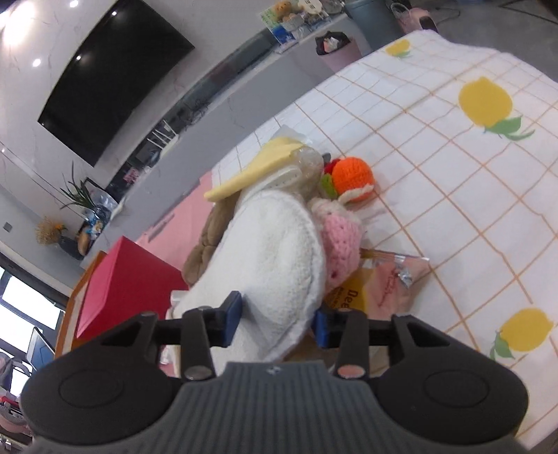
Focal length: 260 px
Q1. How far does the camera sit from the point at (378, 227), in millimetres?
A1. 213

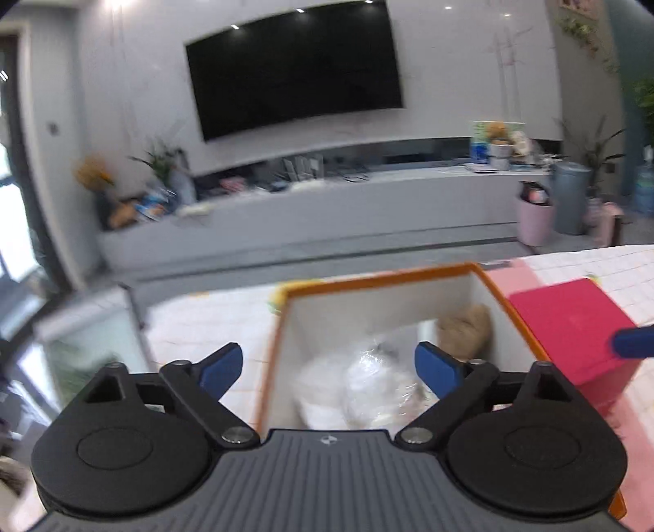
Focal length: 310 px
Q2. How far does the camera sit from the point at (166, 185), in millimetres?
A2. 1673

